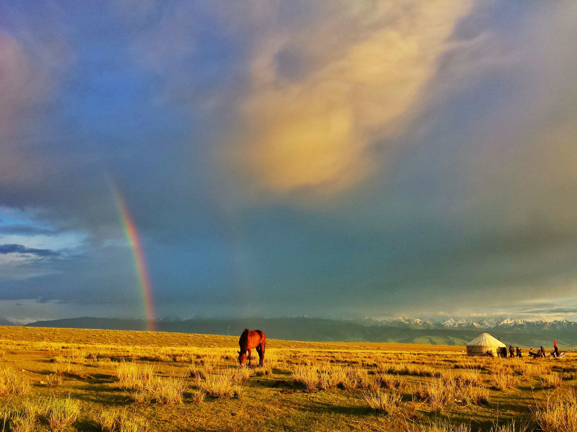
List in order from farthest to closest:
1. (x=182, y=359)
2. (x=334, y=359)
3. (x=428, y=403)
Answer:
(x=334, y=359) → (x=182, y=359) → (x=428, y=403)

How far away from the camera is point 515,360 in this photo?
3803cm

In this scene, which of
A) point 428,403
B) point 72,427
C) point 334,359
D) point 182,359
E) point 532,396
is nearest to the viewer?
point 72,427

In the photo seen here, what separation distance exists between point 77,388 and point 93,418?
479 cm

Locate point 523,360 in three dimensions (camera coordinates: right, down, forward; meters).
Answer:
(25.90, 15.95, 38.88)

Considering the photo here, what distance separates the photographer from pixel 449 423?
9.34 metres

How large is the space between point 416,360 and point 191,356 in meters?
23.1

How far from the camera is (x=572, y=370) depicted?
26.3m

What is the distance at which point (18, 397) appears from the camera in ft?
35.0

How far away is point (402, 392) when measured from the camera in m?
13.3

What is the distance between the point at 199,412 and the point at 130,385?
379 centimetres

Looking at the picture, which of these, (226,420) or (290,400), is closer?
(226,420)

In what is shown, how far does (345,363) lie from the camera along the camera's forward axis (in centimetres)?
2808

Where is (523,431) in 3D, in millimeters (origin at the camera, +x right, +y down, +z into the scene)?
(5540, 5083, 8297)

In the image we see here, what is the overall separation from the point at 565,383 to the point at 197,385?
18.9 m

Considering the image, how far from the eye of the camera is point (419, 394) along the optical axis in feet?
40.7

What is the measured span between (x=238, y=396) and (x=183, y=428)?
3337 millimetres

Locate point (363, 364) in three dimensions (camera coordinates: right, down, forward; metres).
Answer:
(5.86, 11.66, 27.61)

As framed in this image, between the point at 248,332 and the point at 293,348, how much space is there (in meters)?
50.6

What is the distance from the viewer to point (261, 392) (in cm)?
1272

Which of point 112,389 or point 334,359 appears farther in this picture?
point 334,359

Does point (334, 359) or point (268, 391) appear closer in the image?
point (268, 391)

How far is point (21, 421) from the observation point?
750 centimetres
